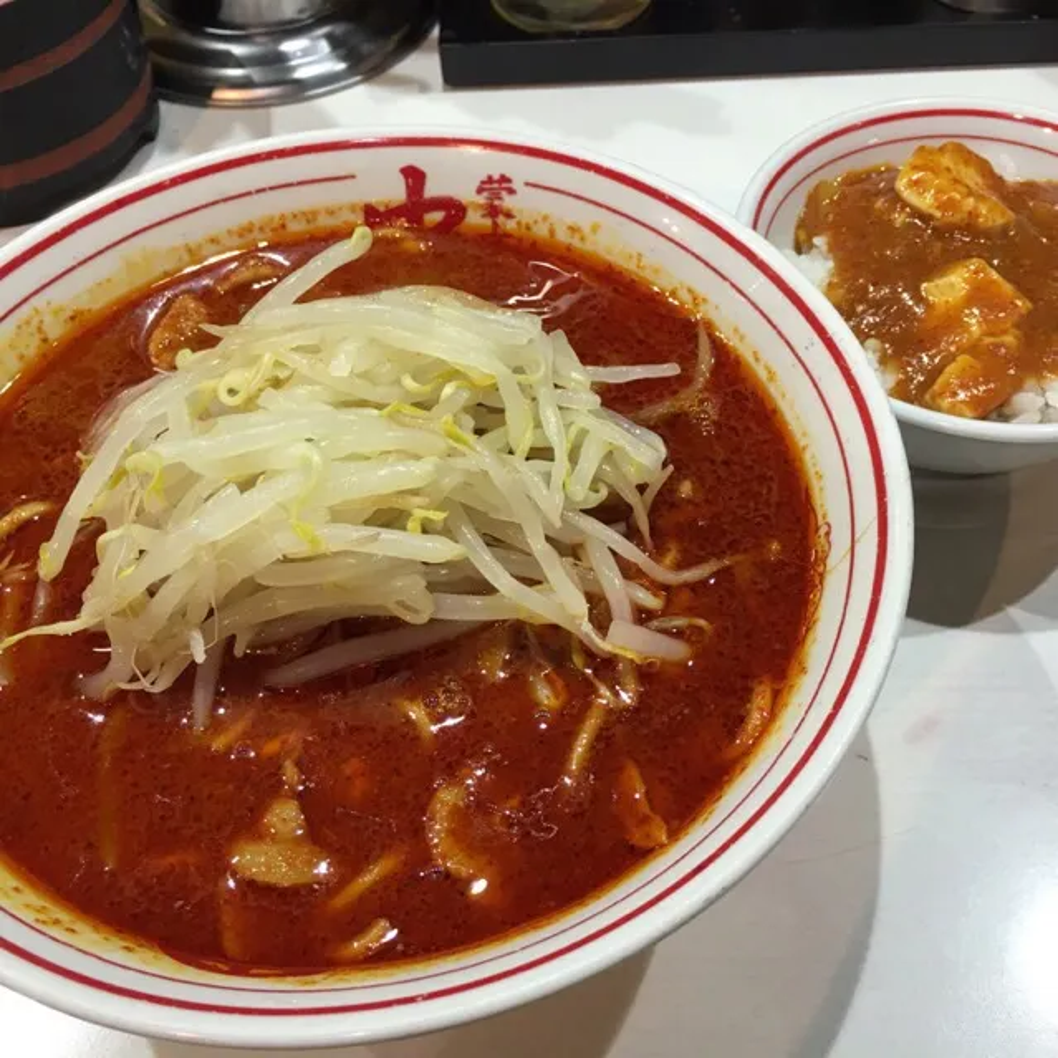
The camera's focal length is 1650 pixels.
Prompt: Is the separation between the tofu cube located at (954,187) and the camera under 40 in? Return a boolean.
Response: True

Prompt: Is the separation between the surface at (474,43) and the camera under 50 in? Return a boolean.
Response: True

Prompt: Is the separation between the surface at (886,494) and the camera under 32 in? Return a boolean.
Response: True

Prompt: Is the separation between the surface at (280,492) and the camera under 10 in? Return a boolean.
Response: False

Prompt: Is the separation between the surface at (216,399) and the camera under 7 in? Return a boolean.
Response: False

